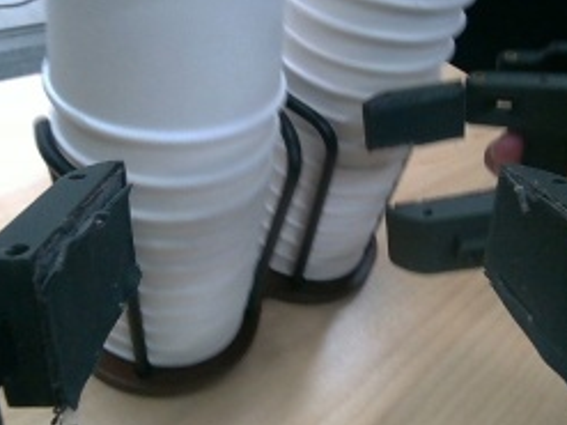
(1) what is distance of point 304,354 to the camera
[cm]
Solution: Roughly 28.4 centimetres
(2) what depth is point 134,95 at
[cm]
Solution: Roughly 15.1 centimetres
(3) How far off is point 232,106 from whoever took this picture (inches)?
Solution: Roughly 6.5 inches
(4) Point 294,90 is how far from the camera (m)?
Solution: Roughly 0.232 metres
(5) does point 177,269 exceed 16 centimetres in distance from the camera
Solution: Yes
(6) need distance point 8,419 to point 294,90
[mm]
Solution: Roughly 202 millimetres
